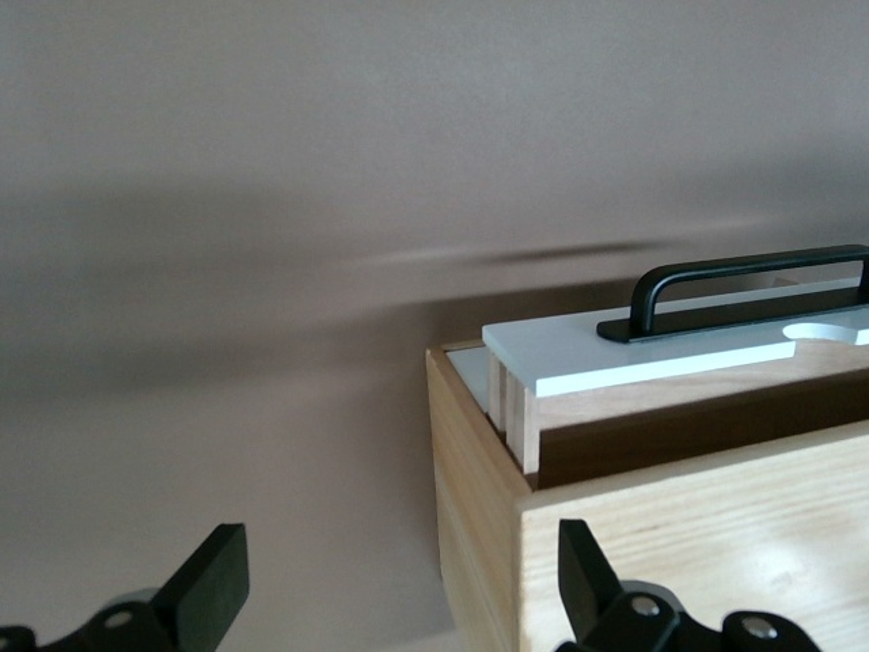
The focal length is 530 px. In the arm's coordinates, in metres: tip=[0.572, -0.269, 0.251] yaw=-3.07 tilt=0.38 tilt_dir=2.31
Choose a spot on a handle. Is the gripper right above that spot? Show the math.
Handle: pixel (641, 326)
Spot straight below the gripper: (342, 294)
Offset right in the picture ~ 0.146 m
Offset up in the picture ~ 0.016 m (measured in the arm's xy plane; from this camera angle, the point appears below the landing spot)
Picture right, in the arm's axes = (cos(yaw), sin(yaw)) = (cos(-3.07), sin(-3.07)) = (-0.997, -0.072)
Picture up, in the arm's axes = (-sin(yaw), cos(yaw)) = (0.072, -0.997)
Move = offset right * picture right + offset up * picture up = 0.146 * (-0.997, -0.072) + 0.016 * (0.072, -0.997) = (-0.144, -0.026) m
New position = tip + move = (0.572, -0.269) + (-0.144, -0.026) = (0.428, -0.295) m
Length of the move = sqrt((-0.144)**2 + (-0.026)**2) = 0.146 m
Lined up (within 0.02 m)? 0.146 >= 0.02, so no
